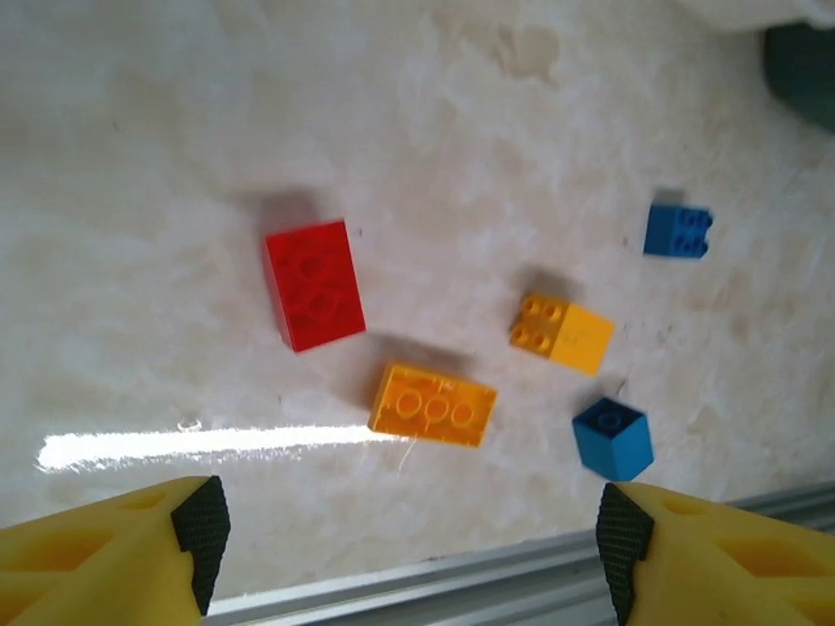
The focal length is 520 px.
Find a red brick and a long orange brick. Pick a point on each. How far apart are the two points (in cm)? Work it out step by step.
Red brick: pixel (313, 284), depth ≈ 20.2 cm
Long orange brick: pixel (432, 404), depth ≈ 24.4 cm
Offset across the image ≈ 7.3 cm
Depth offset = 24.4 - 20.2 = 4.2 cm
Total distance = √(offset across the image² + depth offset²) = √(7.3² + 4.2²) = 8.4 cm
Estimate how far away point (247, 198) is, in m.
0.205
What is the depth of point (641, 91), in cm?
29.5
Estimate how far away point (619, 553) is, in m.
0.086
